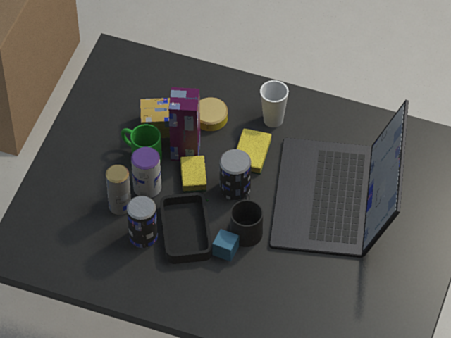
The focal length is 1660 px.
1. In three-dimensional space, how far apart are the sponge at (255, 148) and the block at (225, 245) in metres?
about 0.31 m
2. In three-dimensional space, how far apart are the can at (141, 222) and the cup at (273, 102) in metres?
about 0.46 m
3. In three-dimensional space, how far apart are pixel (223, 280) and pixel (370, 186) in metres?
about 0.42 m
4. In three-dimensional space, how far apart are pixel (225, 173) and pixel (224, 131) in metres?
about 0.23 m
5. In three-dimensional space, how far apart are pixel (289, 184) and pixel (318, 248) in metres?
about 0.19 m
6. What depth does the camera see the can at (141, 222) at in metres?
about 3.77 m
7. Estimate the distance between the camera and pixel (318, 248). Give it in metres.
about 3.84 m
8. Depth of the cup at (273, 102) from the viewer in metres?
about 3.98 m
